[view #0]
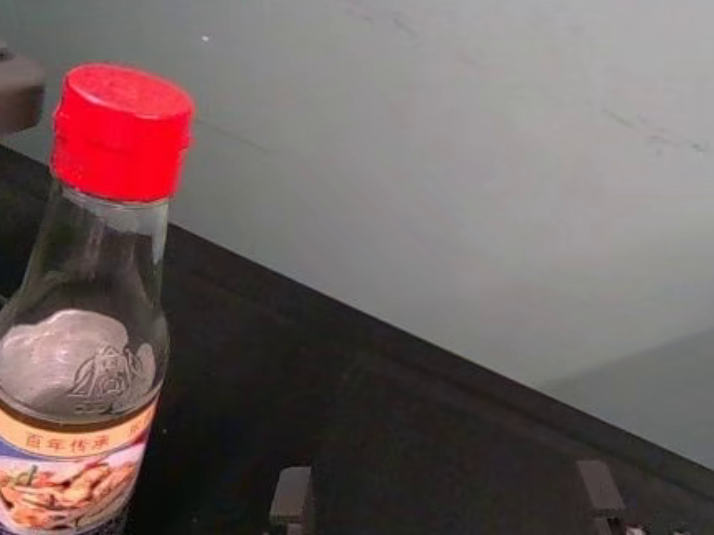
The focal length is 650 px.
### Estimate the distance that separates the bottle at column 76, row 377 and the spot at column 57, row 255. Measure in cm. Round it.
3cm

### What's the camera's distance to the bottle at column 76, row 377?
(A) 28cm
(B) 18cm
B

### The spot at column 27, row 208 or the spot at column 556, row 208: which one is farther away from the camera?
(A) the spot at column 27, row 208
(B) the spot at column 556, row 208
B

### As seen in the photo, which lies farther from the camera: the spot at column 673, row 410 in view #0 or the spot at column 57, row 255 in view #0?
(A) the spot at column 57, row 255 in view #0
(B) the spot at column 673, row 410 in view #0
B

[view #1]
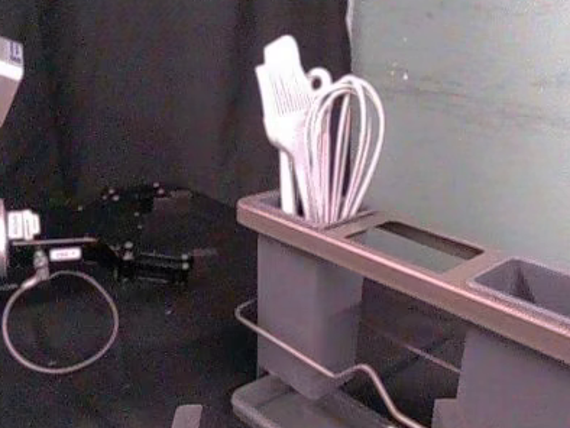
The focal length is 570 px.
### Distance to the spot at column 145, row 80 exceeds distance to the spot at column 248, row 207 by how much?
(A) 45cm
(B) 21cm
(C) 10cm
A

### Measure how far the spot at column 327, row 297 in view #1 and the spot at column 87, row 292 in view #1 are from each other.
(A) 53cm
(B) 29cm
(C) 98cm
B

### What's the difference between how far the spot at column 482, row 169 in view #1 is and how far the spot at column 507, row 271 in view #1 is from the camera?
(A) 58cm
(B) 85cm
A

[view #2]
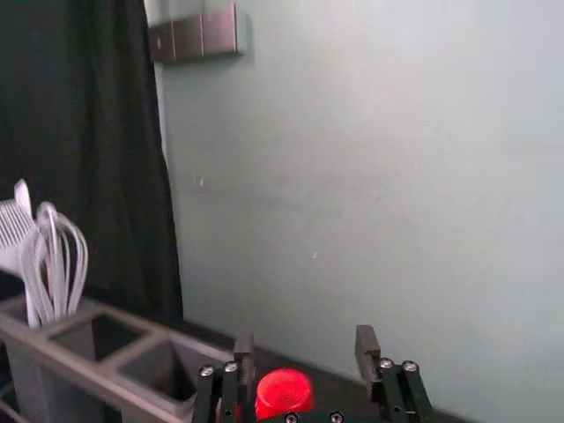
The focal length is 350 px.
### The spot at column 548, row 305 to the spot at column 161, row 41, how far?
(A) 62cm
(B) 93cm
B

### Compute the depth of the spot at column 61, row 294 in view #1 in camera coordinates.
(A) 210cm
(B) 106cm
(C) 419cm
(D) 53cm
D

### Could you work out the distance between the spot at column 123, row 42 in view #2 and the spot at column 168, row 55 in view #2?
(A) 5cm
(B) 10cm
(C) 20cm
B

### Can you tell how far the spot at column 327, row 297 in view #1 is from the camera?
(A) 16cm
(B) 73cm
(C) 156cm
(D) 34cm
D

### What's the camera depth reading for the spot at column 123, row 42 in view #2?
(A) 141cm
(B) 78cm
B

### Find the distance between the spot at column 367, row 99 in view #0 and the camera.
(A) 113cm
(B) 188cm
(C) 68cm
C

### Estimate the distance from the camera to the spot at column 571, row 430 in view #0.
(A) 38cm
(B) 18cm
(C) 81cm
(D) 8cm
A

